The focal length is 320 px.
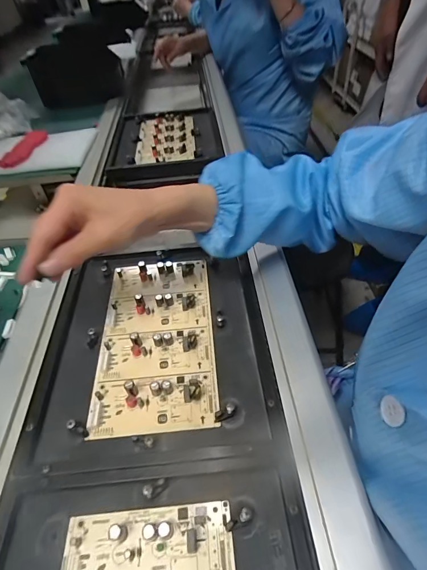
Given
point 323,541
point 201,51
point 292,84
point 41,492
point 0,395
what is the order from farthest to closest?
1. point 201,51
2. point 292,84
3. point 0,395
4. point 41,492
5. point 323,541

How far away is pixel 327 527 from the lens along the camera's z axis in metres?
0.245

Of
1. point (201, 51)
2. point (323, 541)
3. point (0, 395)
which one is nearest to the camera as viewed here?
point (323, 541)

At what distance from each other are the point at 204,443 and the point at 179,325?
0.134m

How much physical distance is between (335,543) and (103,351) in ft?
0.881

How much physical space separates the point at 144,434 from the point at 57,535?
9.4 cm

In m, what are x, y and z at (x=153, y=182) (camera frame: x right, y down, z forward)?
(-0.141, -0.241, 0.762)

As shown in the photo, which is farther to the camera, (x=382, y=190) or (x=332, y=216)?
(x=332, y=216)

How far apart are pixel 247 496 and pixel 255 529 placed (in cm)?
2.2

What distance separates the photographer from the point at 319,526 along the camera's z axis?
24.7 centimetres

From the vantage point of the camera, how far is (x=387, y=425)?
227mm

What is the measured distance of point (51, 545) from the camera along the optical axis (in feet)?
0.812

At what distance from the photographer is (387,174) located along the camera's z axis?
29.3 centimetres

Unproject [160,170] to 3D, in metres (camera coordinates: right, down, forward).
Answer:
(-0.118, -0.256, 0.727)

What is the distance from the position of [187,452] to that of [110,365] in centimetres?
12.5

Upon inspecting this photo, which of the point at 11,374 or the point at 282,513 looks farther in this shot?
the point at 11,374

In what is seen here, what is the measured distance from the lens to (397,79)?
72.9 centimetres

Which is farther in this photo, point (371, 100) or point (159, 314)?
point (371, 100)

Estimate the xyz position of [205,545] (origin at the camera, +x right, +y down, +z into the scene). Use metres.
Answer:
(-0.006, 0.196, 0.244)

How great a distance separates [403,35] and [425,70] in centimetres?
9.7

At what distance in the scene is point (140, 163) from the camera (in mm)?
683

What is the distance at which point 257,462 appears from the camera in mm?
276

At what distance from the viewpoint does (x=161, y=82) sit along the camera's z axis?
4.805 ft
